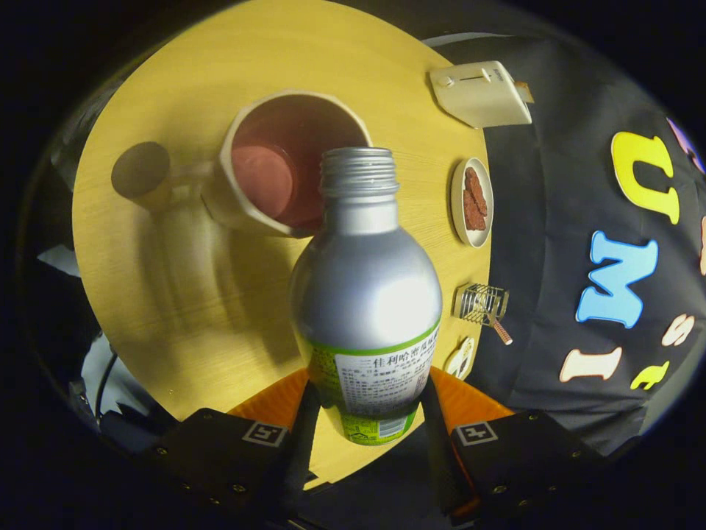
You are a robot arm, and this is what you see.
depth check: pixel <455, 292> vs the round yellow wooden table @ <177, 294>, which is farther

pixel <455, 292>

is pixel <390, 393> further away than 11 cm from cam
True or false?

False

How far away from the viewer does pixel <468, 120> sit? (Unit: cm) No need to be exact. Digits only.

41

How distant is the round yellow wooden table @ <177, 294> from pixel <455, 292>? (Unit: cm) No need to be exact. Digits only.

49

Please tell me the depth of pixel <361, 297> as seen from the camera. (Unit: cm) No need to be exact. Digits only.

7

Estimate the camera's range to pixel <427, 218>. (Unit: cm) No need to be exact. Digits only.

38

